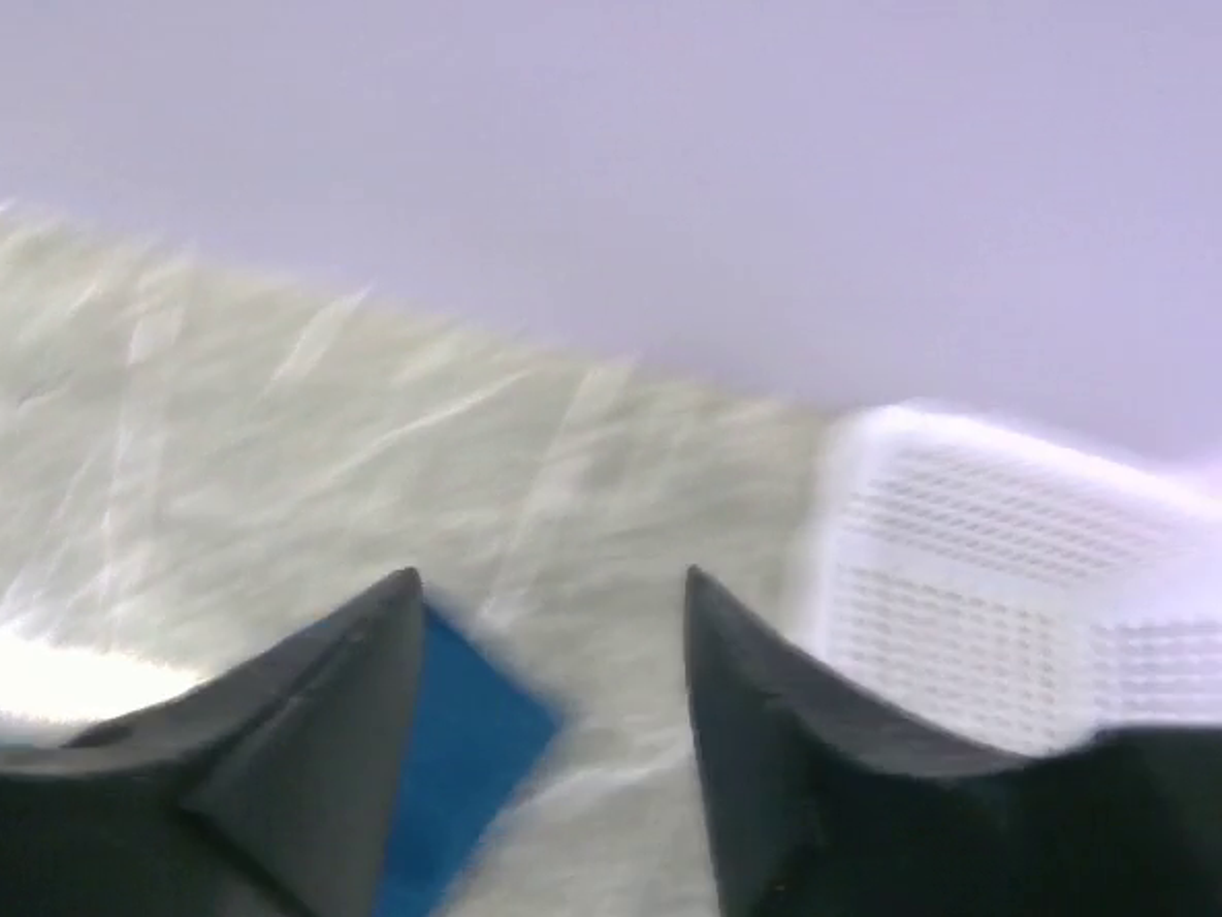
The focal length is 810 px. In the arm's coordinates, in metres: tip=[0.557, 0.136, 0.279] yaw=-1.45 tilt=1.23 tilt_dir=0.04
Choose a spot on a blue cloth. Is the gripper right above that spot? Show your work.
Blue cloth: at (486, 732)
Going straight down, the gripper lands at: (444, 709)
Offset right in the picture ≈ 0.020 m
Offset up in the picture ≈ -0.009 m
Picture right, in the arm's axes = (cos(yaw), sin(yaw)) = (cos(-1.45), sin(-1.45)) = (0.121, -0.993)
Picture up, in the arm's axes = (-sin(yaw), cos(yaw)) = (0.993, 0.121)
Move = offset right × picture right + offset up × picture up = 0.020 × (0.121, -0.993) + (-0.009) × (0.993, 0.121) = (-0.007, -0.021) m
Goal = tip + move = (0.557, 0.136) + (-0.007, -0.021) = (0.550, 0.115) m
Distance to move = √((-0.007)² + (-0.021)²) = 0.022 m
Lined up (within 0.02 m)? 0.022 ≥ 0.02, so no
